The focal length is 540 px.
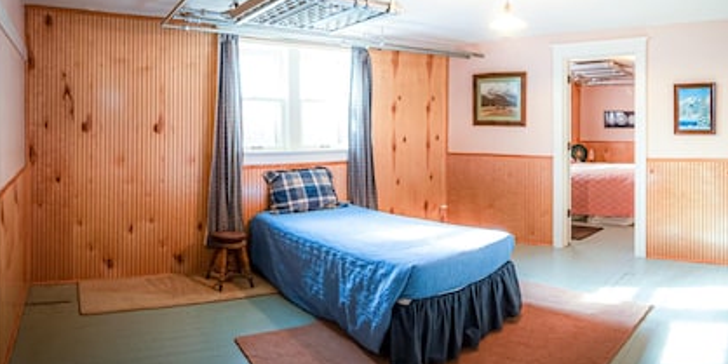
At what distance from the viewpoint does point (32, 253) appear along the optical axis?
4913 mm

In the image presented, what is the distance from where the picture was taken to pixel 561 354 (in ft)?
10.7

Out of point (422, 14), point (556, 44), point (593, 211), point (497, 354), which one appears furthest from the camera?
point (593, 211)

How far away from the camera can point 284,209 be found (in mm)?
5340

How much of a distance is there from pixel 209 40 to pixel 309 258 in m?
2.54

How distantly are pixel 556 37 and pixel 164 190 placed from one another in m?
4.48

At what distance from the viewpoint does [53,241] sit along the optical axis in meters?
4.97

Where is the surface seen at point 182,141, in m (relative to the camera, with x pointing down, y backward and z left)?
(-0.39, -5.33, 1.70)

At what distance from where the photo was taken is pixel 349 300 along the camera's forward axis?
11.7ft

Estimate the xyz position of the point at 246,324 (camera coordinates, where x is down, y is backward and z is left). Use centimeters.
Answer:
(100, -401, 81)

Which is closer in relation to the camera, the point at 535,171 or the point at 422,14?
the point at 422,14

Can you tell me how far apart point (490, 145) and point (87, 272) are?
14.7ft

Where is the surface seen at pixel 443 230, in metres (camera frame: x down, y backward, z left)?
(0.38, -4.21, -0.63)

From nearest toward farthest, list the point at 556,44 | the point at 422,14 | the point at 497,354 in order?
the point at 497,354, the point at 422,14, the point at 556,44

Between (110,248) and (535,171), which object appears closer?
(110,248)

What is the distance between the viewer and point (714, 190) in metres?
5.18

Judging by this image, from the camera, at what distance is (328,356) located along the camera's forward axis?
11.2 ft

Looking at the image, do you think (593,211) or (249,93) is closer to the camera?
(249,93)

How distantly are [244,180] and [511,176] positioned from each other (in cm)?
315

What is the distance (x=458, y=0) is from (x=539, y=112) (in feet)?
7.65

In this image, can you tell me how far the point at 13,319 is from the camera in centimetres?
371

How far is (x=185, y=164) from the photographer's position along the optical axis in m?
5.36

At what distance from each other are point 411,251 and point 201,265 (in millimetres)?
2727
